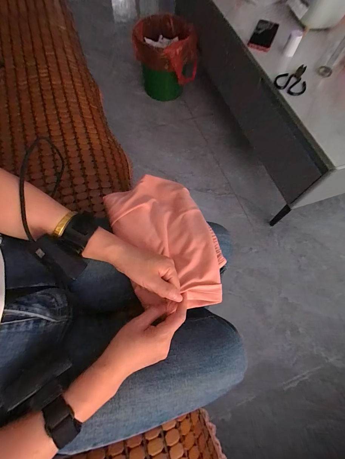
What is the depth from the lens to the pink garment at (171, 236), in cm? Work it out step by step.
Edges: (142, 177), (220, 303)
Actual size parallel to the image plane ≈ 26.2 cm
Apparent size = sqrt((220 - 142)^2 + (303 - 177)^2) = 148 px
Focal length ≈ 220 px
Distance from the camera = focal length * actual size / apparent size = 220 * 26.2 / 148 = 38.9 cm
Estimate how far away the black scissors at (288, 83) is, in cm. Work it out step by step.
Edges: (273, 83), (306, 83)
Actual size parallel to the image plane ≈ 10.2 cm
Apparent size = 306 - 273 = 33 px
Distance from the camera = focal length * actual size / apparent size = 220 * 10.2 / 33 = 68.0 cm
